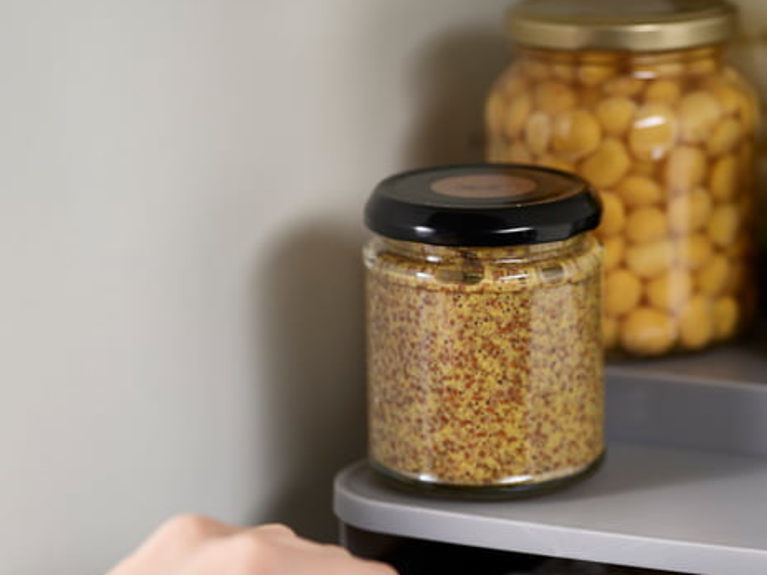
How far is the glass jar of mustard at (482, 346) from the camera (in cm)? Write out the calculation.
Edges: (482, 163), (482, 491)
True span ≈ 8.5 cm
Span in the image = 491 - 163 = 328 px
Focal length ≈ 4160 px
Depth = focal length * true span / span in the image = 4160 * 8.5 / 328 = 107.8 cm
